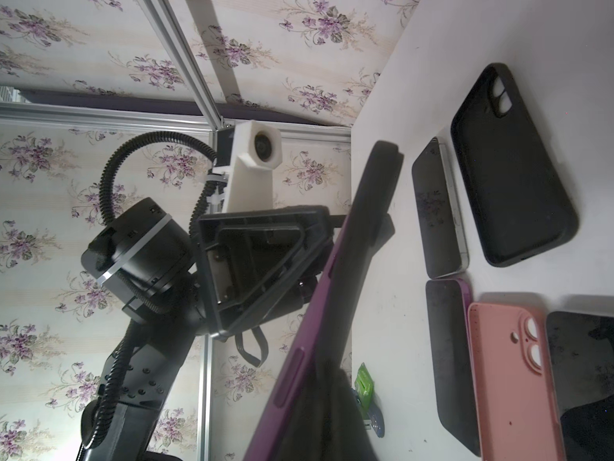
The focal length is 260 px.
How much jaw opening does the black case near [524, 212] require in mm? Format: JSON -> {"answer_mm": 73}
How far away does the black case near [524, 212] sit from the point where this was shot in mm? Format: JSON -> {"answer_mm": 196}
